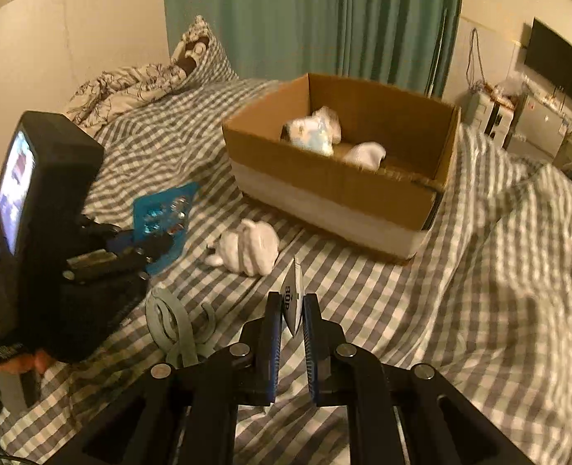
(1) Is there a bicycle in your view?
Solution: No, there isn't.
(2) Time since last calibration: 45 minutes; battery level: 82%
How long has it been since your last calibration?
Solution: It has been 45 minutes since my last calibration.
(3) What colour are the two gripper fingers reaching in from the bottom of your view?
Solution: The gripper fingers are black.
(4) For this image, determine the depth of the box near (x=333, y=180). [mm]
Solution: 206 millimetres
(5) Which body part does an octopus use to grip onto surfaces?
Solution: An octopus grips surfaces with the suckers on its arms.
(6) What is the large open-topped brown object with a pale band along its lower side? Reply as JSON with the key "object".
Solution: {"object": "box"}
